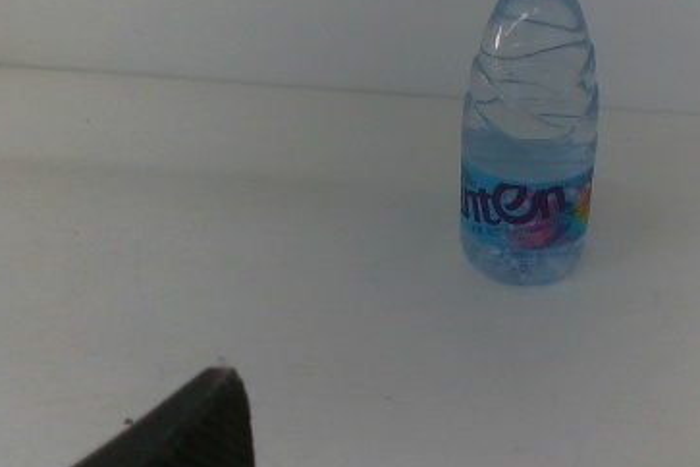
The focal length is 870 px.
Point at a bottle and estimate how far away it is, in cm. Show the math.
Pixel: (531, 101)
Endpoints: (465, 103), (596, 112)
Size in pixels = √((596 − 465)² + (112 − 103)²) = 131 px
True size ≈ 6.1 cm
Depth = focal length × true size / size in pixels = 870 × 6.1 / 131 = 40.5 cm
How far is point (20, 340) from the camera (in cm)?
38.5
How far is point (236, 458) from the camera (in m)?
0.111
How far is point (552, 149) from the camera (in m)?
0.401
